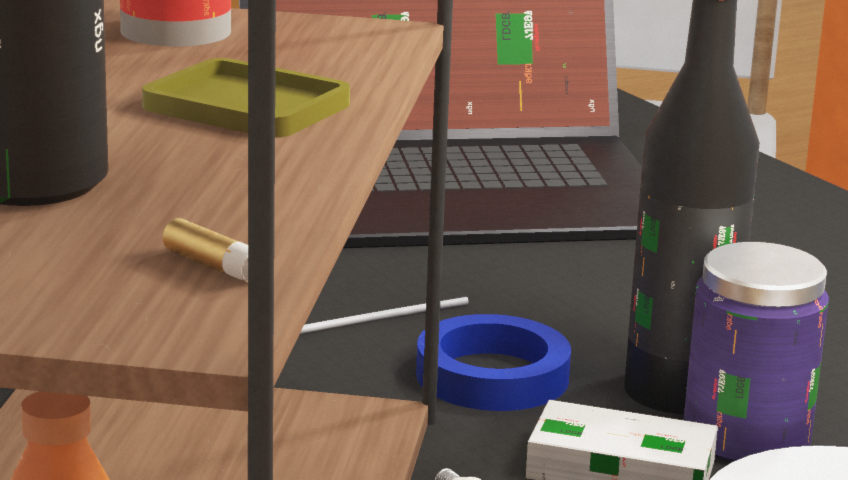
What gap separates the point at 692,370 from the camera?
124.5 centimetres

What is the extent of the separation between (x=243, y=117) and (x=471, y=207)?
26.57 inches

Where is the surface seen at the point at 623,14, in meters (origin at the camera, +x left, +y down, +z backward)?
(-0.294, -0.332, -2.815)

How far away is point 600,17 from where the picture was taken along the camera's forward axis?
1828mm

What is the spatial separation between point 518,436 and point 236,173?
16.40 inches

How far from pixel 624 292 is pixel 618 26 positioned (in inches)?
54.21

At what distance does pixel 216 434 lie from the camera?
1.22 metres

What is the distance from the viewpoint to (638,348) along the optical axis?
1308 mm

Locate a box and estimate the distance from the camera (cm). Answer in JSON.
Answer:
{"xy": [617, 446], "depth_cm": 119.9}

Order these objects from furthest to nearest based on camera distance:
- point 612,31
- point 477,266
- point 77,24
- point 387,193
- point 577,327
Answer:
point 612,31
point 387,193
point 477,266
point 577,327
point 77,24

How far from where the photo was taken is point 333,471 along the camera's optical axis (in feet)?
3.88

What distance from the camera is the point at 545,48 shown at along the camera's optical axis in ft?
5.96

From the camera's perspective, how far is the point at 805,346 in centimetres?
120.9

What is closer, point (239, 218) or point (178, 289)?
point (178, 289)

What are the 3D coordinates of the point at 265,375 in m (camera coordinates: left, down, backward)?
(0.058, 0.050, -0.702)

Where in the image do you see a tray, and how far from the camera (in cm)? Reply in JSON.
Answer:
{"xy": [226, 96], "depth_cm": 101.6}

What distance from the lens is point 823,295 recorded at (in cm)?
122.2

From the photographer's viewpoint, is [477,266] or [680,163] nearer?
[680,163]

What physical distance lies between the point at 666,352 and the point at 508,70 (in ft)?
1.89
